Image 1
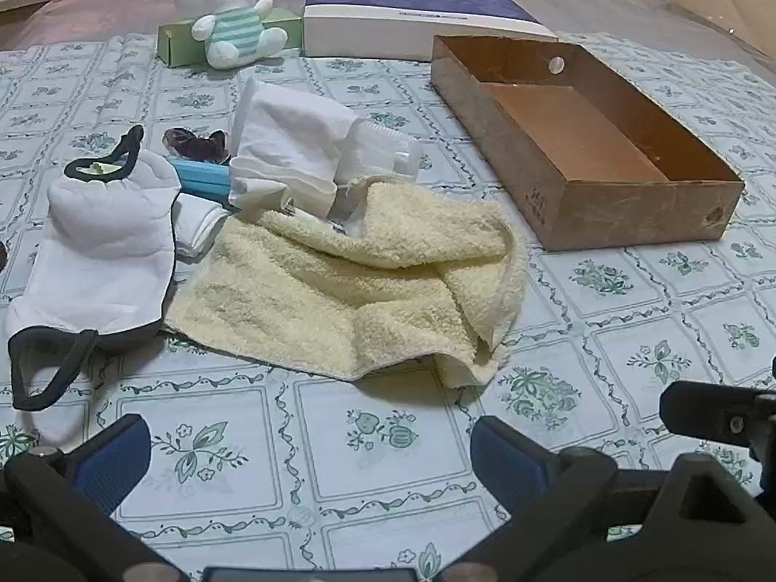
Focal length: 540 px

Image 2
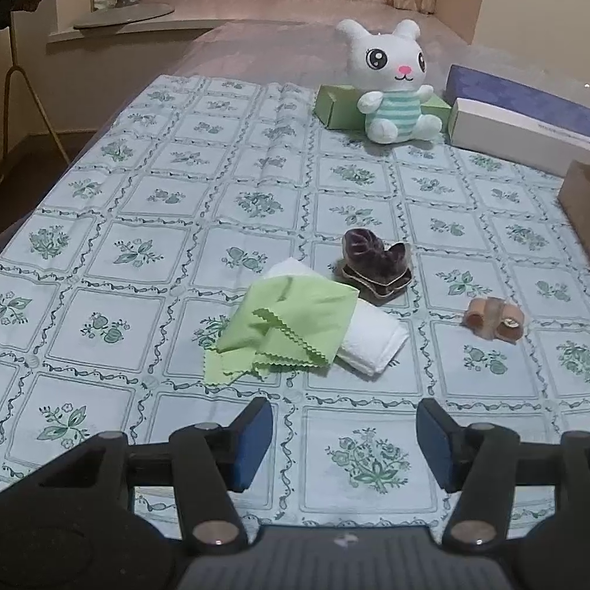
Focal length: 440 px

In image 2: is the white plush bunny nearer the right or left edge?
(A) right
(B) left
A
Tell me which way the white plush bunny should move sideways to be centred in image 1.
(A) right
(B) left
A
